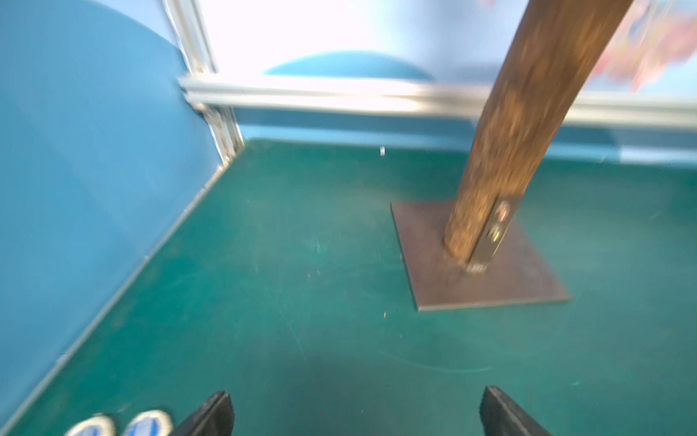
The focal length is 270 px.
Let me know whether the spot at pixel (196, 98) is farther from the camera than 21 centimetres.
Yes
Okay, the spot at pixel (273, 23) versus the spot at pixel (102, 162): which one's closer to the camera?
The spot at pixel (102, 162)
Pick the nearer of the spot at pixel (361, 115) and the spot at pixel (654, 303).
The spot at pixel (654, 303)
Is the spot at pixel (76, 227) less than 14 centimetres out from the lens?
No
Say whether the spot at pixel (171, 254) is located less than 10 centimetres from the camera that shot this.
No
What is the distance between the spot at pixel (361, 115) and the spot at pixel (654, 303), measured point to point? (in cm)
39.6 centimetres
